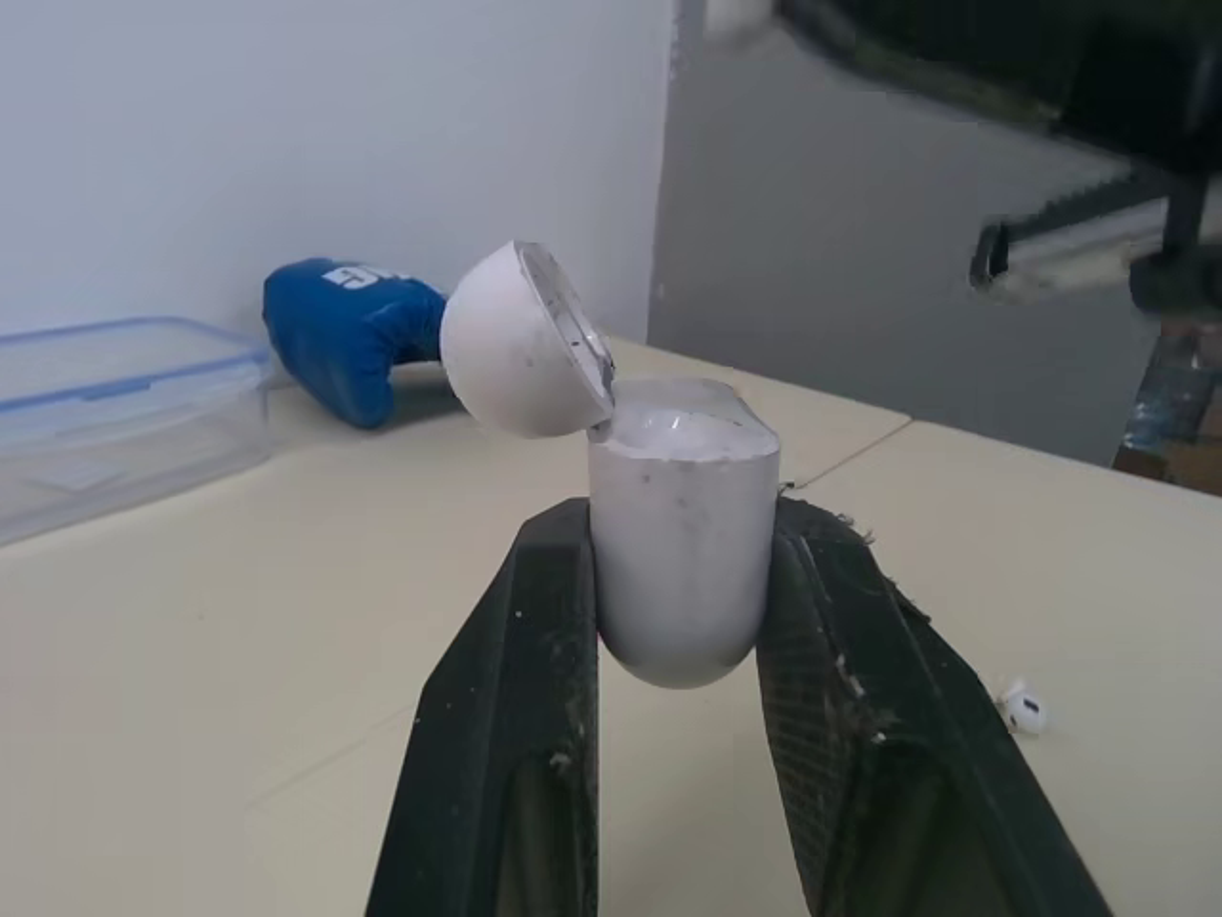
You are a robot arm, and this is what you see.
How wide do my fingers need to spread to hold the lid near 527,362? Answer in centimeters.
1.5
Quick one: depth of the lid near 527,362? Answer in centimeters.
7.1
